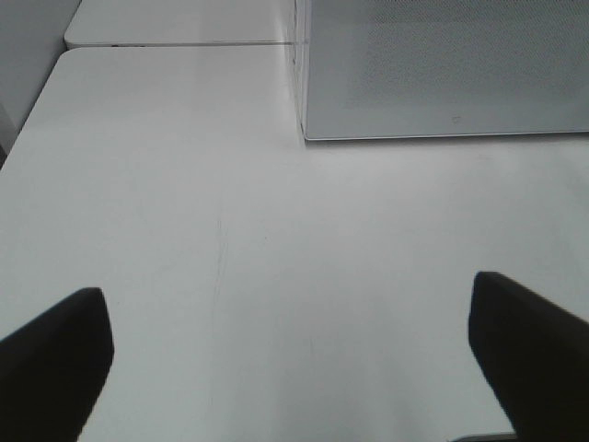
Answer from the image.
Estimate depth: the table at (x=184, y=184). That's 0.505 meters.
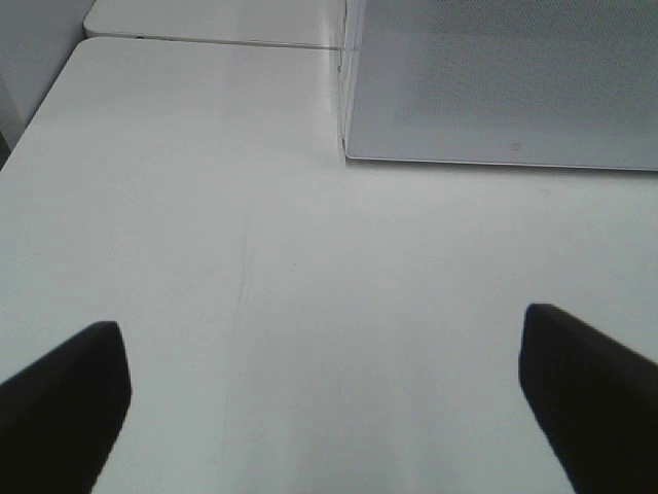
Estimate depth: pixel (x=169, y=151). That's 0.536 meters.
